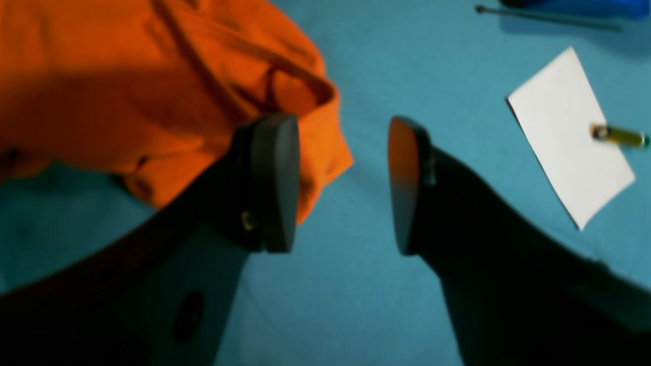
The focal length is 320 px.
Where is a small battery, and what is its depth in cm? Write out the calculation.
Position in the image: (619, 136)
Opposite edges: (590, 129), (649, 143)
Apparent span = sqrt((649 - 590)^2 + (143 - 129)^2) = 61 px
True span ≈ 5.4 cm
Depth = focal length * true span / apparent span = 320 * 5.4 / 61 = 28.3 cm
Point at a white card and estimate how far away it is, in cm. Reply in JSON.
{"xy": [570, 132], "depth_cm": 27.3}
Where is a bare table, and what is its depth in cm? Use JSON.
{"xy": [411, 49], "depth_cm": 23.3}
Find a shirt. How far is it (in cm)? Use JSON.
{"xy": [110, 73], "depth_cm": 14.9}
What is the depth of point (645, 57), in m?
0.289
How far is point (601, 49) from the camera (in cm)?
27.6
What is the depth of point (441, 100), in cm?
24.2
